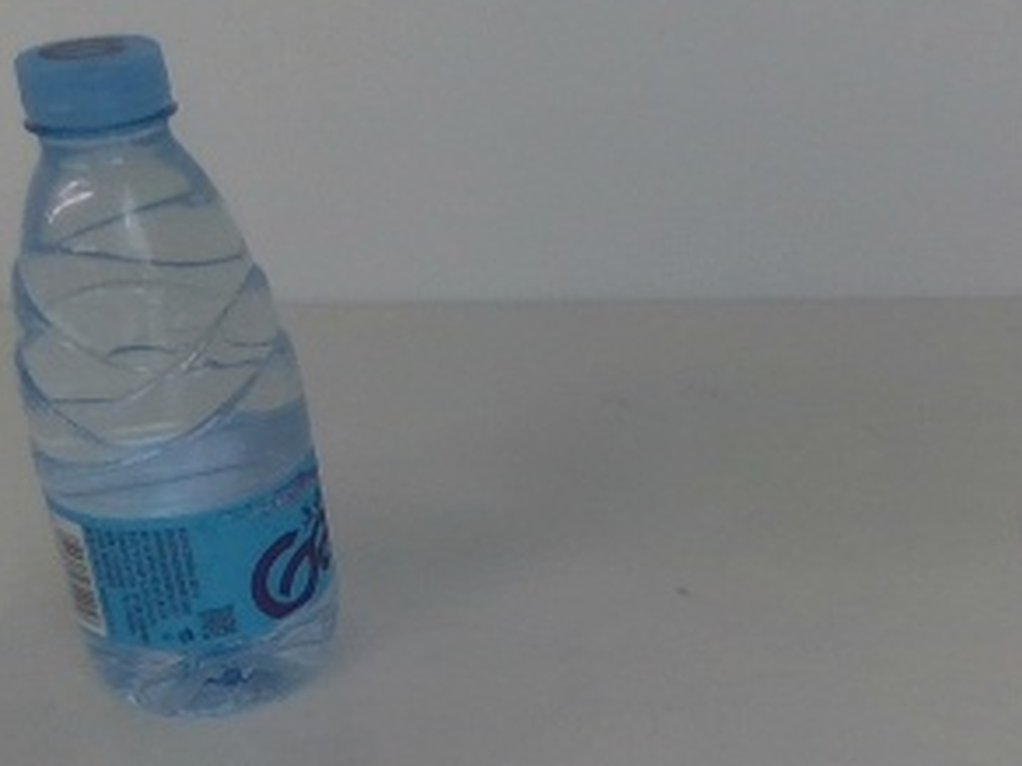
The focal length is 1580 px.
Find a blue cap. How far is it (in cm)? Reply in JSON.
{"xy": [92, 82], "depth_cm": 33.9}
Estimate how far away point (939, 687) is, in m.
0.408
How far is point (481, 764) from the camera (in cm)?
38.6
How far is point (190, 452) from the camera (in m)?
0.371
